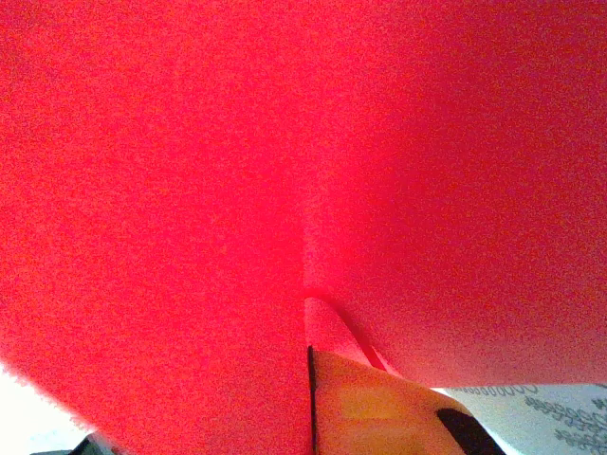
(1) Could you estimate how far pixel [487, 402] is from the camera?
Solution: Somewhere near 7.9 centimeters.
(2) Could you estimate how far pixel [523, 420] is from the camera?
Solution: Somewhere near 7.2 centimeters.
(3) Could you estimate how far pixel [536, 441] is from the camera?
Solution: Somewhere near 7.1 centimeters.
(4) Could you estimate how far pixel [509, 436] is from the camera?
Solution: Somewhere near 7.7 centimeters.
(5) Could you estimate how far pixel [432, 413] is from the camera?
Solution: Somewhere near 6.1 centimeters.
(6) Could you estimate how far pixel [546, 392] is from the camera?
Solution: Somewhere near 6.5 centimeters.
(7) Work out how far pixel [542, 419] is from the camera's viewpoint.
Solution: Depth: 6.8 centimeters.
